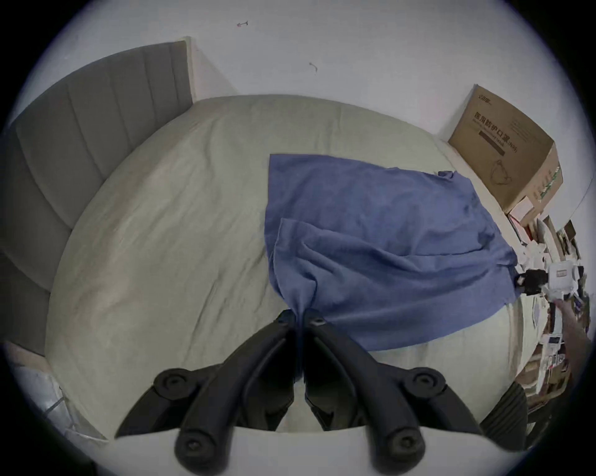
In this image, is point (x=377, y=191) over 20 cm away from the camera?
yes

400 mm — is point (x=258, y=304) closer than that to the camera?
yes

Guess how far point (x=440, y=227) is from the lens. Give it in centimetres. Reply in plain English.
Along the camera's viewing axis, point (x=440, y=227) is 26.1 cm out.

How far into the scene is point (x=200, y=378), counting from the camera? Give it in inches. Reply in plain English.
Point (x=200, y=378) sits 1.8 in from the camera.

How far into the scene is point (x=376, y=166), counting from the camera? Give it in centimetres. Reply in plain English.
Seen from the camera, point (x=376, y=166) lies at a depth of 33.6 cm.

